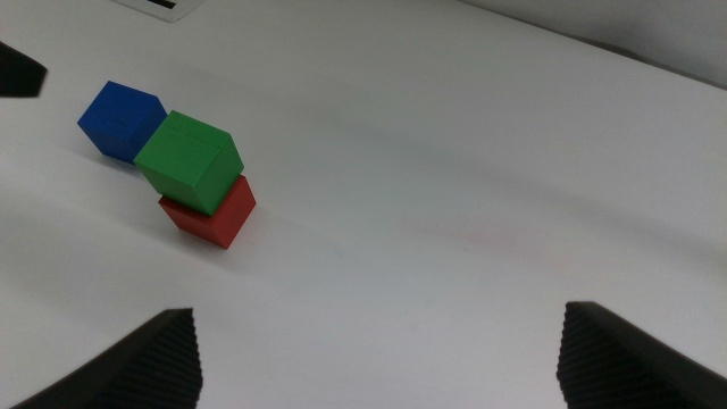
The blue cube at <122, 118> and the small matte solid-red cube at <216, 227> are 13.4 cm apart.
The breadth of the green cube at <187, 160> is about 6.9 cm.
